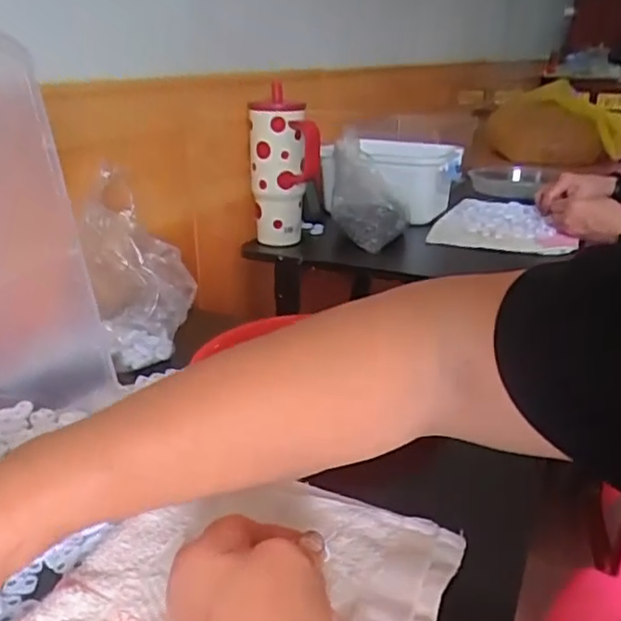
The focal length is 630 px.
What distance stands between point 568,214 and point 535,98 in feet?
4.523

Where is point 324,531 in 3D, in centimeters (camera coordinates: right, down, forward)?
(0.9, 14.0, 40.0)

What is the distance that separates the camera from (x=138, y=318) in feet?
2.094

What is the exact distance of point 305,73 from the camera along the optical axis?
118.6 centimetres

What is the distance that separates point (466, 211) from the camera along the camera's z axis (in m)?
1.254

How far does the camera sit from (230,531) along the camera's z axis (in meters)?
0.307

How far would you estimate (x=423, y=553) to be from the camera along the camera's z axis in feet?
1.249

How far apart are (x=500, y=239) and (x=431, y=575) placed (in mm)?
784

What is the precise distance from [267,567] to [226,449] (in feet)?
0.205

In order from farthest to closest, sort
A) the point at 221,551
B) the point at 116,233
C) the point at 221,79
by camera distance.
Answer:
the point at 221,79 > the point at 116,233 > the point at 221,551

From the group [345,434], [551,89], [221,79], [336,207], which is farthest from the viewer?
[551,89]

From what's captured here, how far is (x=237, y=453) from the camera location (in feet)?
1.013

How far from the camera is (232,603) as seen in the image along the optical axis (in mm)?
255

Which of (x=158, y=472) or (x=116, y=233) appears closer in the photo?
(x=158, y=472)

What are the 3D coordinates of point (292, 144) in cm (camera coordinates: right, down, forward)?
(-2.7, -24.9, 94.5)

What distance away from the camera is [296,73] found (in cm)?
118.8

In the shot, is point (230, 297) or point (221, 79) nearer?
point (221, 79)

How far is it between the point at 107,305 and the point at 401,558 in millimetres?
421

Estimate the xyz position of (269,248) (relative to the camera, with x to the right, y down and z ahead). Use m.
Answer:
(-0.065, -0.098, 1.001)

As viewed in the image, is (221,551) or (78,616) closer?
(221,551)

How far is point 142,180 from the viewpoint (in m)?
0.892

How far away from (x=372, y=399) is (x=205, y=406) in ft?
0.269

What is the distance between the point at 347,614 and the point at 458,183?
3.830ft
